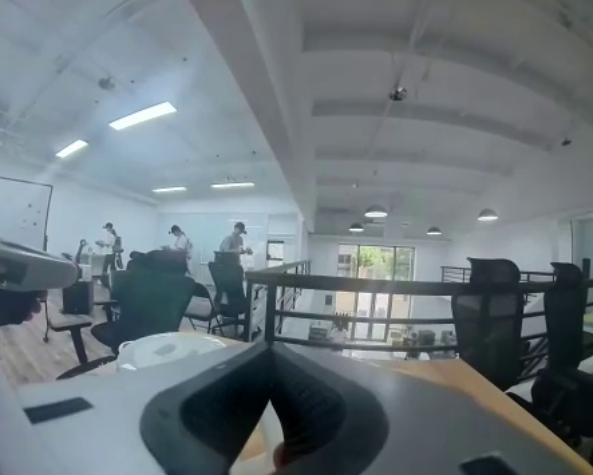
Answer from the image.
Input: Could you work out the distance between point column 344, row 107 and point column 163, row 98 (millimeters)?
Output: approximately 3158 millimeters
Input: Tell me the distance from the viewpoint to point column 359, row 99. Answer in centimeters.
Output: approximately 296.1 centimeters
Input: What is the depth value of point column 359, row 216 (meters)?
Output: approximately 6.765 meters
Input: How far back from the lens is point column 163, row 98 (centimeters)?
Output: approximately 266.7 centimeters
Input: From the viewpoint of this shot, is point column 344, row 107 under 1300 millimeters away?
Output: no
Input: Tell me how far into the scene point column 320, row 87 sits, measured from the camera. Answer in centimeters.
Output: approximately 276.2 centimeters
